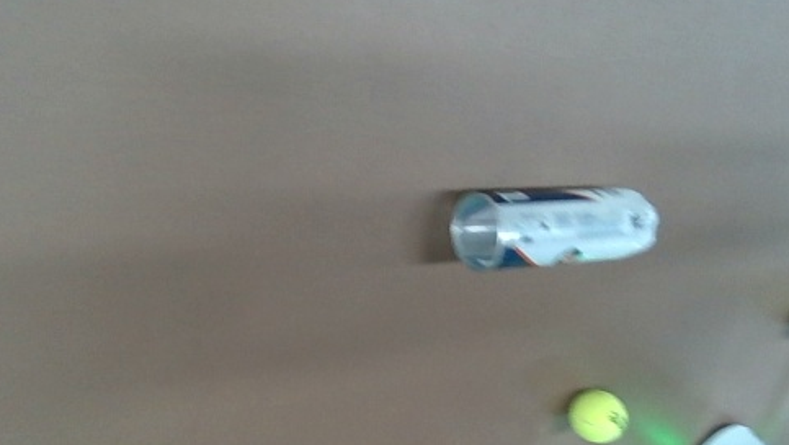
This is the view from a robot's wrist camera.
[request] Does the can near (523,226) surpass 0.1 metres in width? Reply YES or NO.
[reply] NO
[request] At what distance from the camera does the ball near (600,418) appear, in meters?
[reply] 0.799
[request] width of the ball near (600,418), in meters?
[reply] 0.072
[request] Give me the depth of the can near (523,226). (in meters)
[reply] 0.579
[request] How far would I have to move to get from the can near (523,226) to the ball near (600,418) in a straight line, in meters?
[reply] 0.346
